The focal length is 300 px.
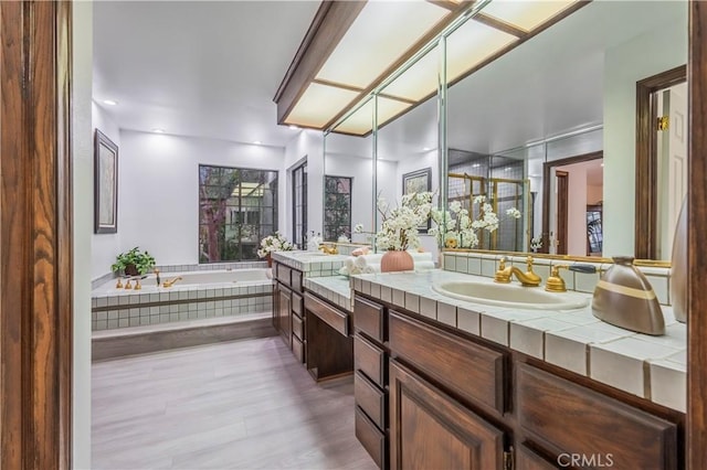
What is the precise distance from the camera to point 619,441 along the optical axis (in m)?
0.53

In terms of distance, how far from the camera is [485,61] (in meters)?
1.62

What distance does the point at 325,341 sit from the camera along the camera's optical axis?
7.65 ft

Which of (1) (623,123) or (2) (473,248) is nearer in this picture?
(1) (623,123)

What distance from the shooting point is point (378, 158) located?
256 cm

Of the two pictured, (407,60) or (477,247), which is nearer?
(477,247)

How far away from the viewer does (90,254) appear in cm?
88

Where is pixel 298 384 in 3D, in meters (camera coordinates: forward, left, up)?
(2.26, 0.41, -1.11)

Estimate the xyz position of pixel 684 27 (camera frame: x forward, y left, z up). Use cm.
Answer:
(85, -92, 58)

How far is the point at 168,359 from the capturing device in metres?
2.72

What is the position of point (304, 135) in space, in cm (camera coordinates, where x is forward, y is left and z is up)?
(405, 65, 133)

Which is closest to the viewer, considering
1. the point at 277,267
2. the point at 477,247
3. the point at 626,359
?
the point at 626,359

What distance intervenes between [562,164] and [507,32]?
766mm

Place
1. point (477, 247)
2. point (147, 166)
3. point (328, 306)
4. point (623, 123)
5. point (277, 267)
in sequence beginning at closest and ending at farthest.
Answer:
point (623, 123) → point (477, 247) → point (328, 306) → point (277, 267) → point (147, 166)

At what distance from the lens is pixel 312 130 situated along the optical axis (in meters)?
3.58

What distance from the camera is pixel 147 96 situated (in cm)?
314

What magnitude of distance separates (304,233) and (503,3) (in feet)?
11.1

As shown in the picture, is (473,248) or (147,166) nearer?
(473,248)

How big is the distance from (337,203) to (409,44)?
1.59 metres

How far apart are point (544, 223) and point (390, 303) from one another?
28.8 inches

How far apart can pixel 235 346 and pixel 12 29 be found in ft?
9.58

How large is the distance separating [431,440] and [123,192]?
488 centimetres

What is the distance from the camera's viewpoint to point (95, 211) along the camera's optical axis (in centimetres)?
333
